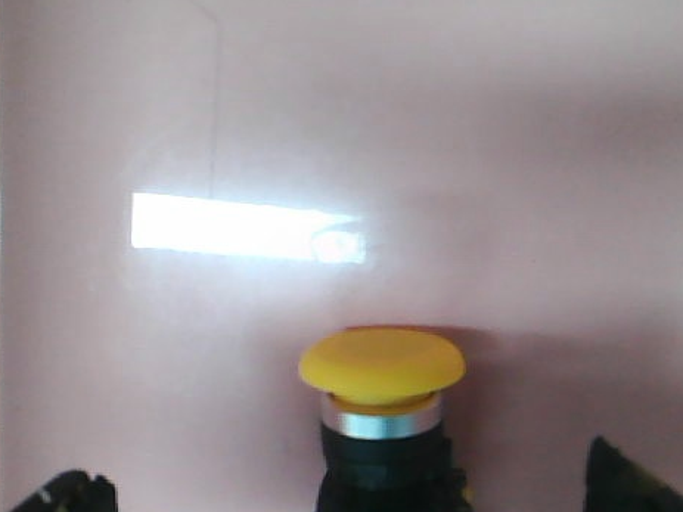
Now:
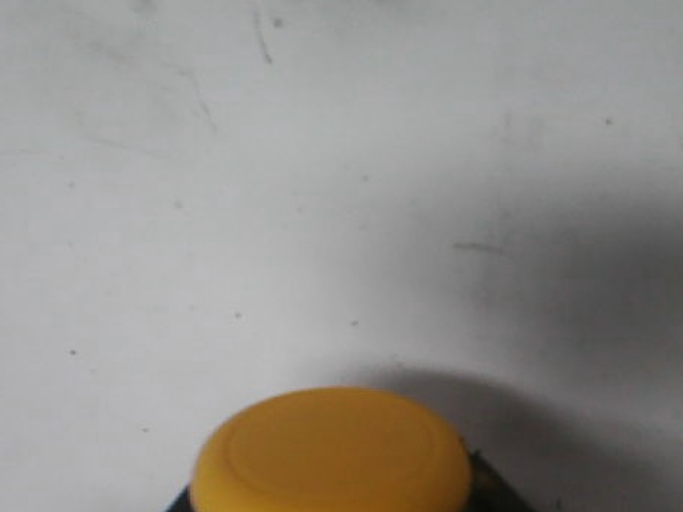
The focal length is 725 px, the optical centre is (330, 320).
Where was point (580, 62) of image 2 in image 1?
out of view
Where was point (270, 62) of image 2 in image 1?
out of view
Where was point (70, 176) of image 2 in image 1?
out of view
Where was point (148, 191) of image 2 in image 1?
out of view
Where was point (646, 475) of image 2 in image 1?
out of view
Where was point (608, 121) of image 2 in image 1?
out of view
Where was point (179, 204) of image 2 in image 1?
out of view
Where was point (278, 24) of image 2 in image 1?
out of view
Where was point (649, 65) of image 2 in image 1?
out of view
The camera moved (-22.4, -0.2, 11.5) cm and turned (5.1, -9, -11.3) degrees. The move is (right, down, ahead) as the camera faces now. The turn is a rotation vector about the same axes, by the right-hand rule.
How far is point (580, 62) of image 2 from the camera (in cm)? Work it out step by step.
In image 1: out of view, so can't triangulate
Depth ≈ 13.6 cm
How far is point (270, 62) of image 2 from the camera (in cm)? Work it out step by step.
In image 1: out of view, so can't triangulate
Depth ≈ 15.2 cm
